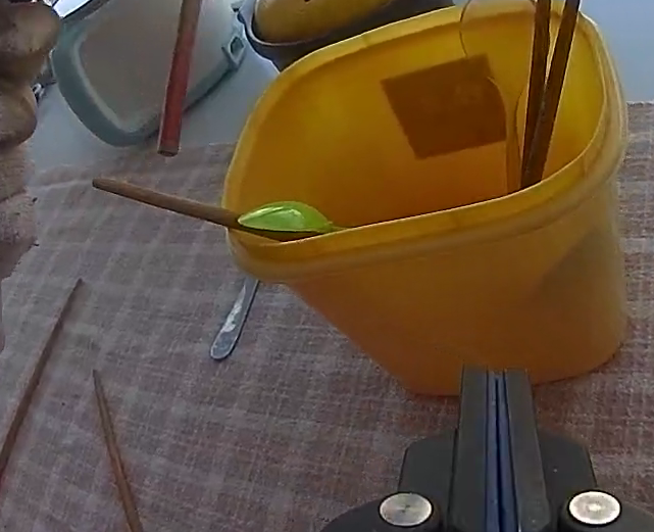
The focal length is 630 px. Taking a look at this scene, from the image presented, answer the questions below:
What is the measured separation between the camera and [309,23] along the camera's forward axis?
0.421 m

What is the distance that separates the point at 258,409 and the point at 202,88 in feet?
1.183

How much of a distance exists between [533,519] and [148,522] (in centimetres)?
32.5

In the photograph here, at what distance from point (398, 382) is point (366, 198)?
92mm

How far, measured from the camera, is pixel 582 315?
22.5cm

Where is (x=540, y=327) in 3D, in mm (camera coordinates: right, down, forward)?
(80, 24, 229)

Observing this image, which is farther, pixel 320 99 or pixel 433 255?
pixel 320 99

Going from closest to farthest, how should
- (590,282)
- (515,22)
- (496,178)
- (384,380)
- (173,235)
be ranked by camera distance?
(590,282) < (515,22) < (496,178) < (384,380) < (173,235)

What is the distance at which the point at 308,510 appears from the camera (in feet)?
0.992

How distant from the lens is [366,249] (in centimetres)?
18.8

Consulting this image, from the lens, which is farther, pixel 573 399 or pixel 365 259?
pixel 573 399

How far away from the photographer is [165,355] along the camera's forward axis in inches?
16.37

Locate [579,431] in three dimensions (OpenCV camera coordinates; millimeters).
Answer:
(109, 76, 257)

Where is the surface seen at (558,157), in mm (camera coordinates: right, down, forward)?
(91, -43, 234)

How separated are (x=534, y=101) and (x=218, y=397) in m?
0.251

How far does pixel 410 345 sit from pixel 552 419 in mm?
80

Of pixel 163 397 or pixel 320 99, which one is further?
pixel 163 397

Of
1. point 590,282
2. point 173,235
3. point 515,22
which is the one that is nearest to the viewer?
point 590,282

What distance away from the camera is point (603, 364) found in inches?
10.60

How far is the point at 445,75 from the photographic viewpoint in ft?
0.859

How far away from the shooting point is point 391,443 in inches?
11.86

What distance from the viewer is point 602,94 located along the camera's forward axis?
0.580 feet
